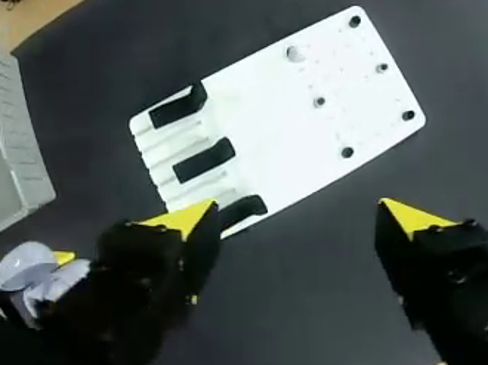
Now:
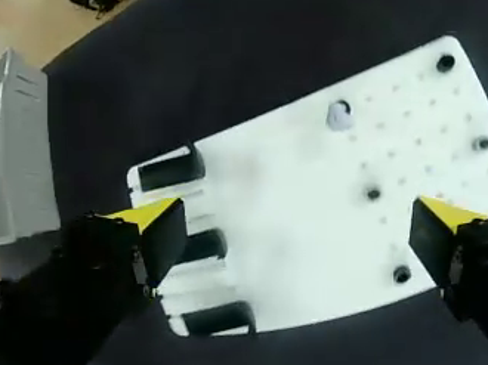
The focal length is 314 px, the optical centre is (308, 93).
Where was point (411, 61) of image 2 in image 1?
[333, 21]
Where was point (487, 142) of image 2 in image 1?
[385, 67]
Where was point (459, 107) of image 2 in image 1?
[365, 47]
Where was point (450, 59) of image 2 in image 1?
[357, 19]
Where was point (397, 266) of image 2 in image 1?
[344, 148]
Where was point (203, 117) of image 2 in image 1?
[190, 68]
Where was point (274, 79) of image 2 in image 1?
[242, 36]
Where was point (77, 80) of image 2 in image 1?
[57, 55]
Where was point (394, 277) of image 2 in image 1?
[342, 154]
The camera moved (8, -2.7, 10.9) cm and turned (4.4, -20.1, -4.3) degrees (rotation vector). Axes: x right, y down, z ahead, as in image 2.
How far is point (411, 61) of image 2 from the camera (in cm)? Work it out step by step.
In image 1: (333, 21)
Lens distortion: too large to triangulate
Depth ≈ 21.5 cm
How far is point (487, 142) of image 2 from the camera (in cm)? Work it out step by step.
In image 1: (385, 67)
Lens distortion: too large to triangulate
Depth ≈ 18.4 cm
